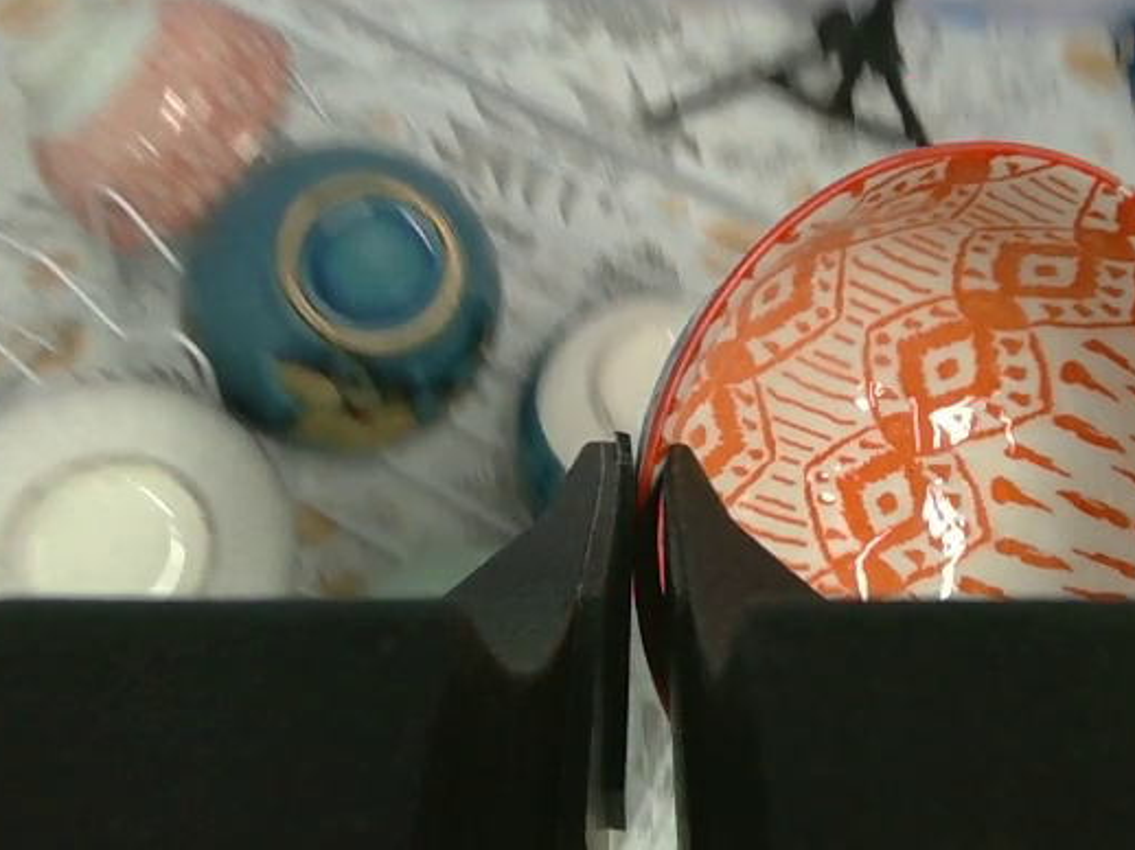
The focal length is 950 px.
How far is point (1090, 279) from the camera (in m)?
0.168
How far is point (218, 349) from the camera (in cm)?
32.2
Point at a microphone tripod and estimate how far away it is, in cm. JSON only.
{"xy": [855, 40], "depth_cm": 48.7}
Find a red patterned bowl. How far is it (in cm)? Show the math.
Pixel: (152, 82)
Edge pixels: (54, 194), (237, 11)
Apparent size = √((237 - 54)² + (194 - 11)²) = 259 px
Actual size ≈ 9.8 cm
Depth = focal length · actual size / apparent size = 950 · 9.8 / 259 = 35.9 cm
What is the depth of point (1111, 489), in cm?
18.0
